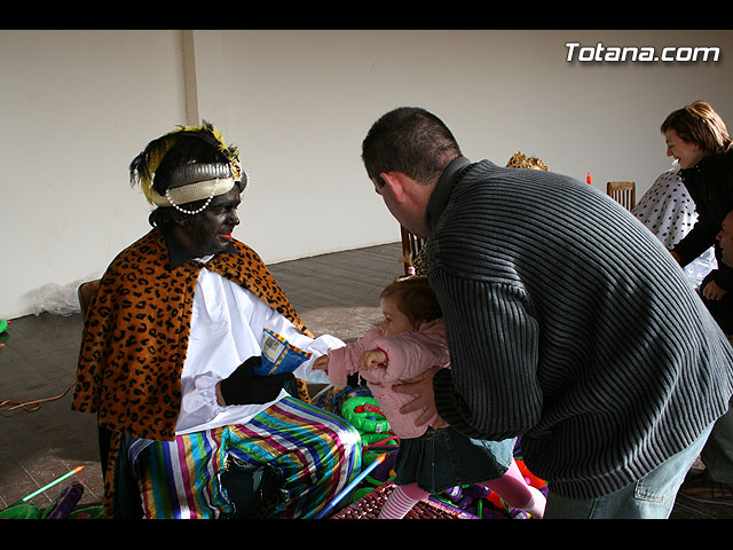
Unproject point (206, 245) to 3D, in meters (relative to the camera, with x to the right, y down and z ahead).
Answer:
(-0.58, -0.11, 2.28)

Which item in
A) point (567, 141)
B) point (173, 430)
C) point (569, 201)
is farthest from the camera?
point (567, 141)

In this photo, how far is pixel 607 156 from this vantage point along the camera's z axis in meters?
12.3

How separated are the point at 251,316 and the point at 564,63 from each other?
1035 centimetres

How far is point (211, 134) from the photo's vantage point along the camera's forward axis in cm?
235

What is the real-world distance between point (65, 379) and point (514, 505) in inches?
135

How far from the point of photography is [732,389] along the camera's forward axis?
4.79ft

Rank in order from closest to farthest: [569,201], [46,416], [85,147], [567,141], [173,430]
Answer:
[569,201] < [173,430] < [46,416] < [85,147] < [567,141]

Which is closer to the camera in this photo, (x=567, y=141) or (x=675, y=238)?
(x=675, y=238)

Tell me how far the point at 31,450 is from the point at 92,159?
3.74 metres

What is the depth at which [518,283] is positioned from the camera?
49.3 inches

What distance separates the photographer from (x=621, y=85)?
12.1 metres

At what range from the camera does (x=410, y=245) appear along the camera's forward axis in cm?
448

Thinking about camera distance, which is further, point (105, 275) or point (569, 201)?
point (105, 275)

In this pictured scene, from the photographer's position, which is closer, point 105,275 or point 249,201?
point 105,275

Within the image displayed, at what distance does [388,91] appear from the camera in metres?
8.99

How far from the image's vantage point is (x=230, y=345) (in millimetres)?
2273

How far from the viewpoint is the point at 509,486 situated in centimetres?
232

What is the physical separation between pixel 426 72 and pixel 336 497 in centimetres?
801

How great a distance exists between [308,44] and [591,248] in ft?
24.4

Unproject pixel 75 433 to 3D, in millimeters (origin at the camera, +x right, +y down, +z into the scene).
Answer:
(-1698, 924, 3650)

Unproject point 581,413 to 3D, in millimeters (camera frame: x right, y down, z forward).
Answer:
(467, 300, 1362)

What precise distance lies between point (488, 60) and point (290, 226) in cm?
449
